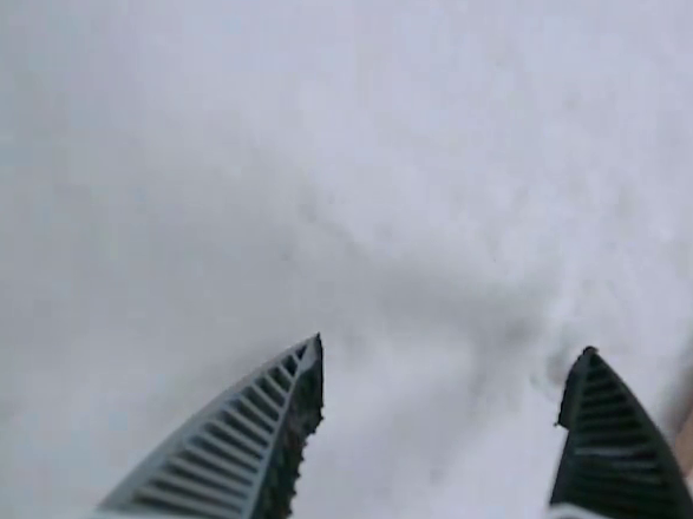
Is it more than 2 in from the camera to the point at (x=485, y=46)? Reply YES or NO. YES
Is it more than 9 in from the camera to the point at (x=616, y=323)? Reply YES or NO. NO
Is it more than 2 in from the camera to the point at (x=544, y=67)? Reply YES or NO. YES
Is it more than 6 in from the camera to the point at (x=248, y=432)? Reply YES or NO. NO
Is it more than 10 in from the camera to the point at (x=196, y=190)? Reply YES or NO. NO
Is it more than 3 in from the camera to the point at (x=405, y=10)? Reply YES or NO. YES
